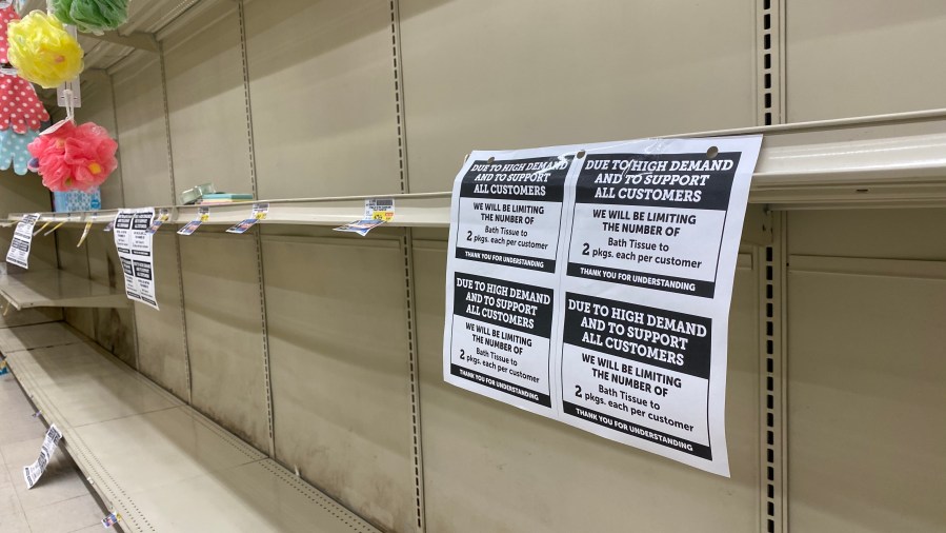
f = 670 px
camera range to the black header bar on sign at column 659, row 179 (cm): 43.4
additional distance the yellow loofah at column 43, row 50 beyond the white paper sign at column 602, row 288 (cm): 48.8
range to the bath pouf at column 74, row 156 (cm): 106.1
